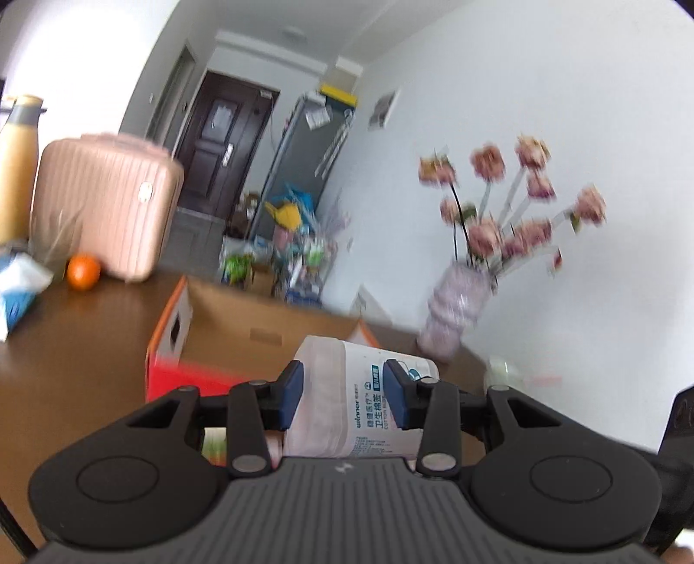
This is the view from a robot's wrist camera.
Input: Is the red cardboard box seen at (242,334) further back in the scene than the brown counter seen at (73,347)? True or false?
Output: True.
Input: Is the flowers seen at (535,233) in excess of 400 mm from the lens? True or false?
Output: True.
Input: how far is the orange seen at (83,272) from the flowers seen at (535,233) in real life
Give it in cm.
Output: Approximately 85.8 cm.
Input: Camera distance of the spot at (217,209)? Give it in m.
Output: Approximately 4.443 m.
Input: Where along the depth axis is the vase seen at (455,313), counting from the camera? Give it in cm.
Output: Approximately 74.0 cm.
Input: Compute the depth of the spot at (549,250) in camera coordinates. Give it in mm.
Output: Approximately 760 mm.
